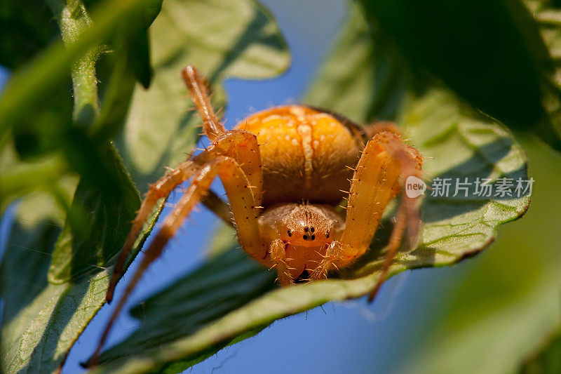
camera range to the spider seen at <287, 189> (inches)	2.8
